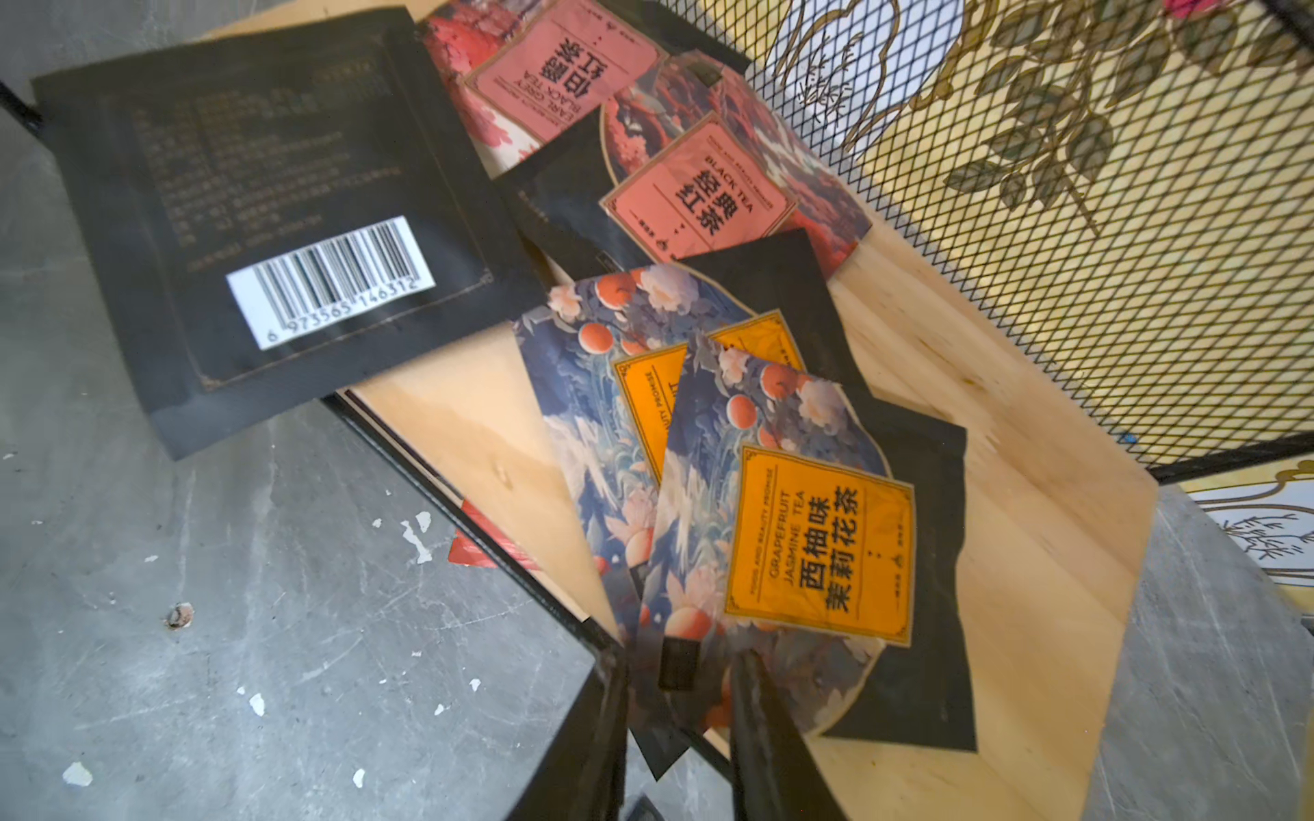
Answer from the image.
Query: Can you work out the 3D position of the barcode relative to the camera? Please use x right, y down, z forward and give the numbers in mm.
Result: (-79, -24, 97)
